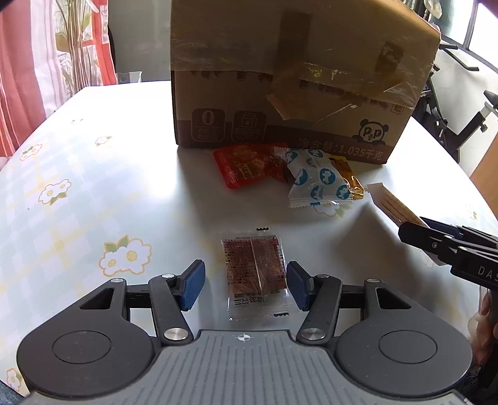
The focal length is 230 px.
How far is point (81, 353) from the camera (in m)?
0.04
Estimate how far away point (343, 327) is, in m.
0.14
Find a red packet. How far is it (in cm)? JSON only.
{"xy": [242, 163], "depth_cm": 23.5}
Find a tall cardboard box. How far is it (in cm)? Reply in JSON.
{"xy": [332, 76], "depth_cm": 19.6}
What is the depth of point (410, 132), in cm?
42.8
